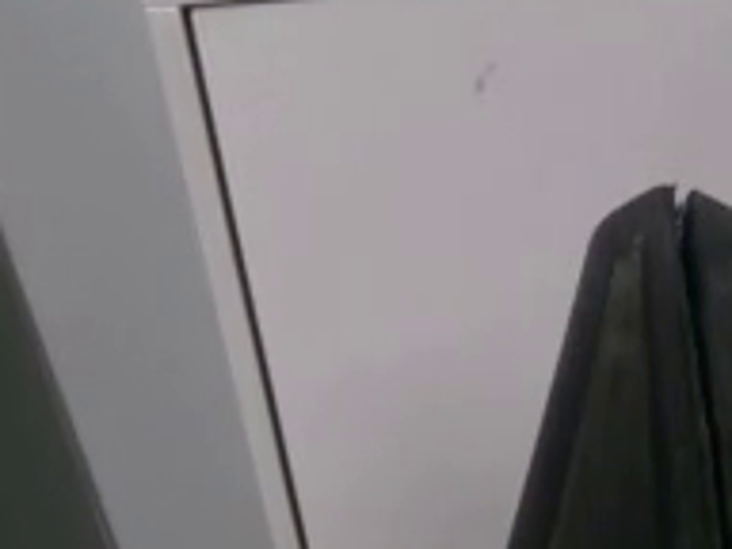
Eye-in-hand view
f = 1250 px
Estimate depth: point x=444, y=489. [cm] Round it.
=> around 55 centimetres
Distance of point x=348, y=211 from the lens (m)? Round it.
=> around 0.45 metres
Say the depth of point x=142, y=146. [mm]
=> around 740 millimetres
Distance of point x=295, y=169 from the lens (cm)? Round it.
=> around 44 centimetres
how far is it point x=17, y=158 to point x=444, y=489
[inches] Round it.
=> around 13 inches
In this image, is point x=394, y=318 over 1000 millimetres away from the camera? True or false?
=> false
